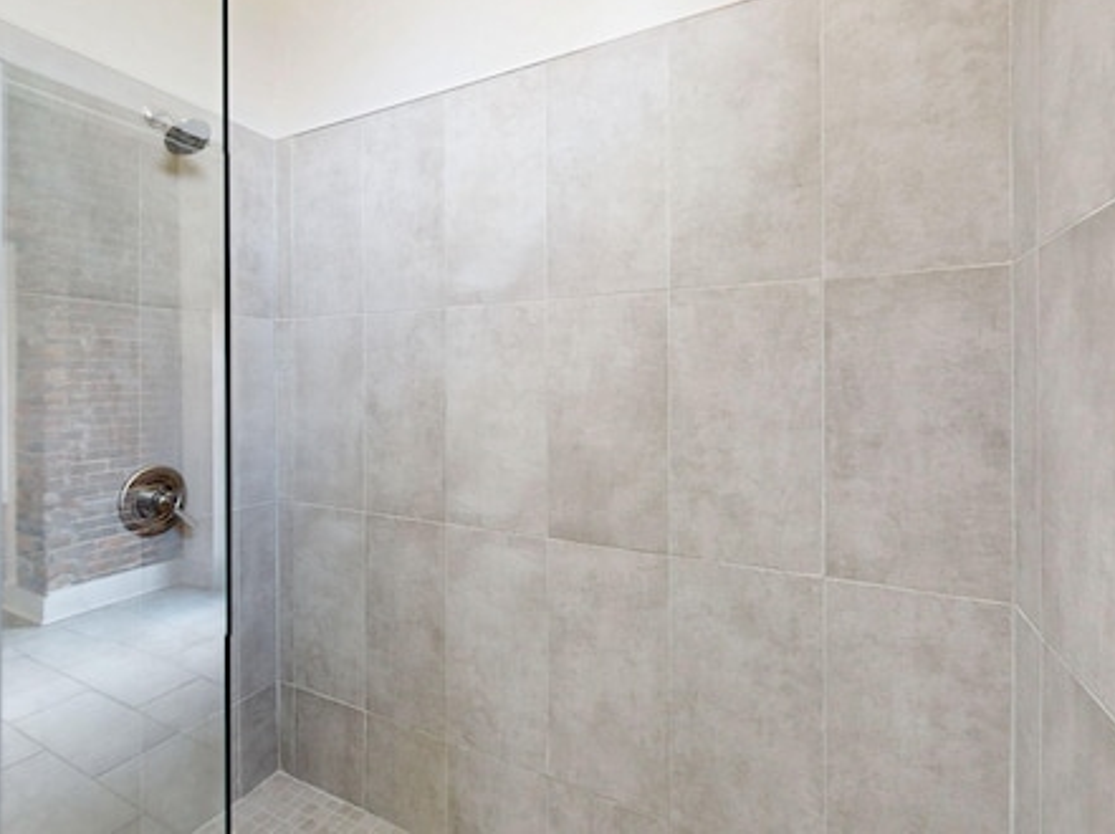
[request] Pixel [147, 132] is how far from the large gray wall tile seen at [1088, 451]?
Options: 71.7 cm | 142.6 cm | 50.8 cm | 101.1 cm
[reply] 142.6 cm
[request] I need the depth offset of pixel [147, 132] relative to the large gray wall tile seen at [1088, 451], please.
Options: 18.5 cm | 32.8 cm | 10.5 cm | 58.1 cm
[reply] 32.8 cm
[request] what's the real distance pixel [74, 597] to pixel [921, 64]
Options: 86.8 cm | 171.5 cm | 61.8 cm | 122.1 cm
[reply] 171.5 cm
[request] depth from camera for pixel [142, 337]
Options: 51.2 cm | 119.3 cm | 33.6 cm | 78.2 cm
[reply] 119.3 cm
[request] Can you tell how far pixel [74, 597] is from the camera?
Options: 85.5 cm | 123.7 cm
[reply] 123.7 cm
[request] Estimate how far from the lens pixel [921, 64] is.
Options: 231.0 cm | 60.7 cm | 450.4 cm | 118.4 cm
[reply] 118.4 cm
